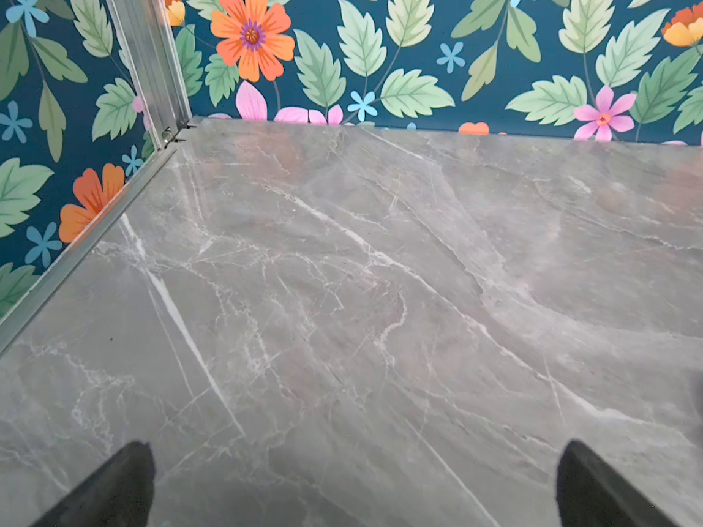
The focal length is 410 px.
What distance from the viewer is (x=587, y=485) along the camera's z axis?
8.4cm

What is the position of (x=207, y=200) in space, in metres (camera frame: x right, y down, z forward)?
(-0.121, -0.051, 0.345)

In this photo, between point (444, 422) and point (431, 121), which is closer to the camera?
point (444, 422)

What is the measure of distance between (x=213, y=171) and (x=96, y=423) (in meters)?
0.222

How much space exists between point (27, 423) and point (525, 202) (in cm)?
35.1

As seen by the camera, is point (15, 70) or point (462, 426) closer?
point (462, 426)

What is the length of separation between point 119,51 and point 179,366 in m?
0.347

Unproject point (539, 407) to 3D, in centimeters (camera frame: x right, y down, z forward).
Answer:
(9.6, 6.8, 21.3)

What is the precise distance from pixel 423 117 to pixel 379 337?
29.4cm

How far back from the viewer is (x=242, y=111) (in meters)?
0.479

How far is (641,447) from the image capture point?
20.0 cm

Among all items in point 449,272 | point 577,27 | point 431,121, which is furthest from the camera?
point 431,121

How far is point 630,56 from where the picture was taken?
0.384m

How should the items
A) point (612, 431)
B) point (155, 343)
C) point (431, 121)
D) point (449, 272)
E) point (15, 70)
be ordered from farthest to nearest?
point (431, 121) > point (15, 70) > point (449, 272) > point (155, 343) > point (612, 431)

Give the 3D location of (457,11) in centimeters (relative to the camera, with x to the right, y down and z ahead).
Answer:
(10.3, -23.2, 38.3)

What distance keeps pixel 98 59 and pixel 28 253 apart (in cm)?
18.4

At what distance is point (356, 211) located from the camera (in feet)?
1.087

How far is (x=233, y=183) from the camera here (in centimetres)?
35.9

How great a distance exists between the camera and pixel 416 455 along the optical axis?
0.199 m

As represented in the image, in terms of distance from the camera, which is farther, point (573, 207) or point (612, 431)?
point (573, 207)

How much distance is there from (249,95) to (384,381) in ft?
1.203

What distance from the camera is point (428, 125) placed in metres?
0.458

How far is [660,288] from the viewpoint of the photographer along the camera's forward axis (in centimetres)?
26.8
